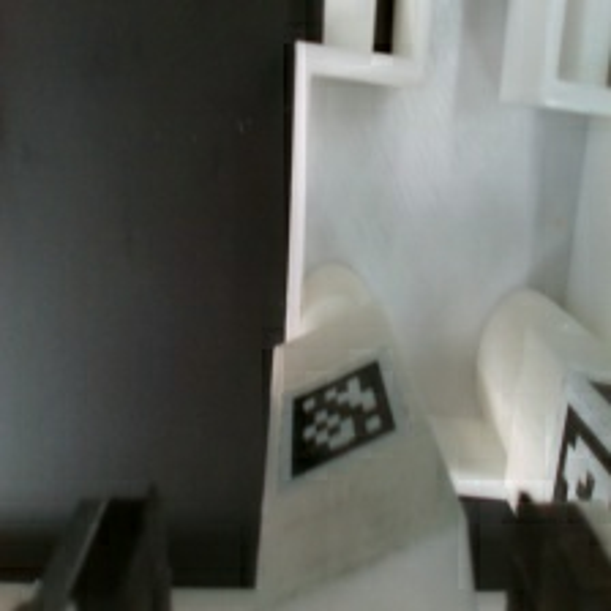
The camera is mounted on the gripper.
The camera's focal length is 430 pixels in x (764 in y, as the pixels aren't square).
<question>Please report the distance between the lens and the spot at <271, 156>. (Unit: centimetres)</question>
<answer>14.6 cm from the camera.</answer>
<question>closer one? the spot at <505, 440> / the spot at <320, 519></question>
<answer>the spot at <320, 519></answer>
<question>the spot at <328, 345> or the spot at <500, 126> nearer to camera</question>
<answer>I'd say the spot at <328, 345>.</answer>
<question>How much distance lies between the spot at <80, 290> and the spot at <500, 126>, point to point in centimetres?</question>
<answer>About 14.8 cm.</answer>
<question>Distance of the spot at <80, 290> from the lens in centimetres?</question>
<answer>I'd say 15.1 cm.</answer>
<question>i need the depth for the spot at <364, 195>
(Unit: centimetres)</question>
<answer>Depth: 14.9 cm.</answer>
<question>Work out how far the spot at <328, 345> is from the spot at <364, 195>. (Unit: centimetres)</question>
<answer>roughly 4.7 cm</answer>
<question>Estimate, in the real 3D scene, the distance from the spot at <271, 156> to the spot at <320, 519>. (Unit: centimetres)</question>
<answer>Somewhere around 9.0 cm.</answer>
